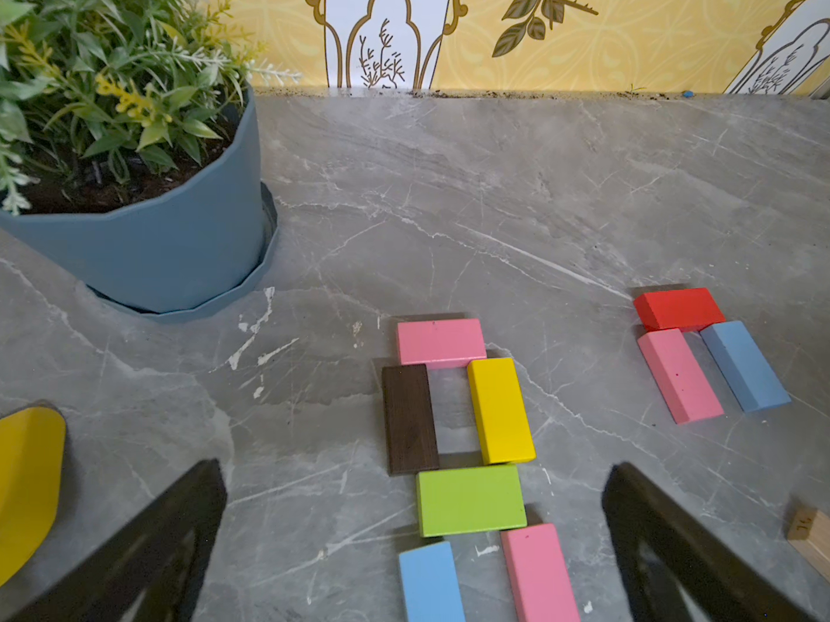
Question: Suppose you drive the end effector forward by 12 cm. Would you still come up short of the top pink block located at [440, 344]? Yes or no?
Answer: Yes

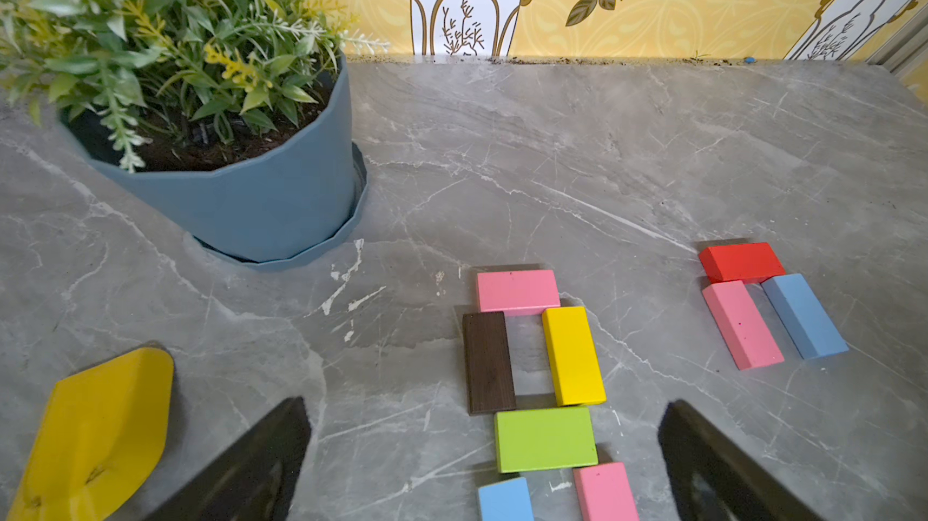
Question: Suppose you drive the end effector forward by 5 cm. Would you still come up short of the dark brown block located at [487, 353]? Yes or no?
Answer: Yes

